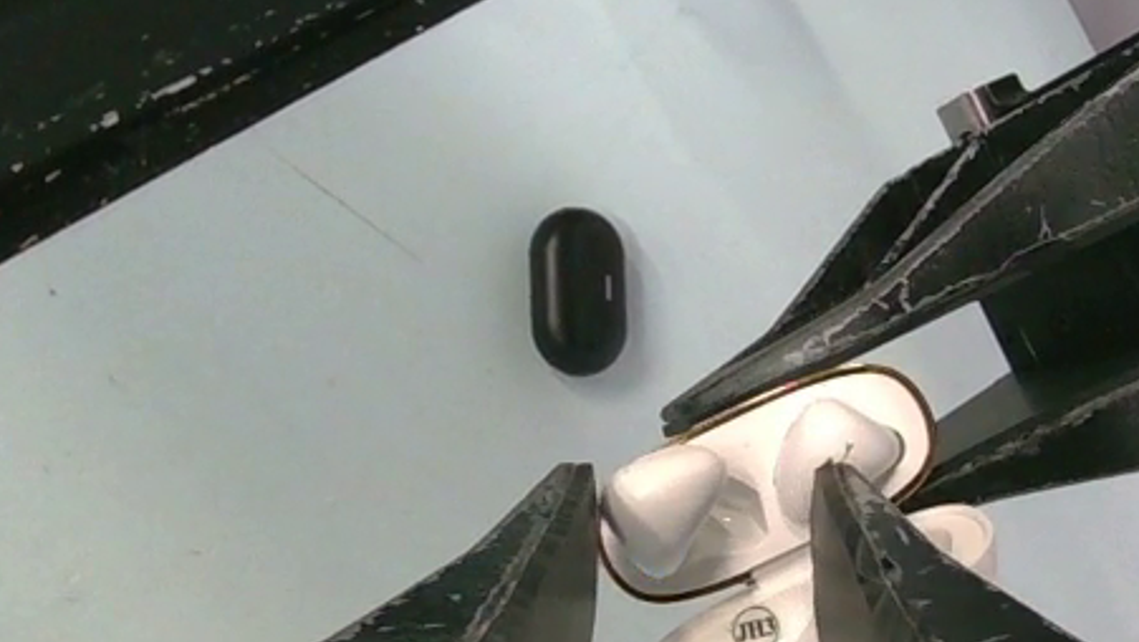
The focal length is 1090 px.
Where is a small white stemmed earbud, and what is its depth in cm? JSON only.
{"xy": [829, 436], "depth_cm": 15.2}
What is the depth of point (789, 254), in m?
0.51
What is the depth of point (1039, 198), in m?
0.17
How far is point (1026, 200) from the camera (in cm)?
16.7
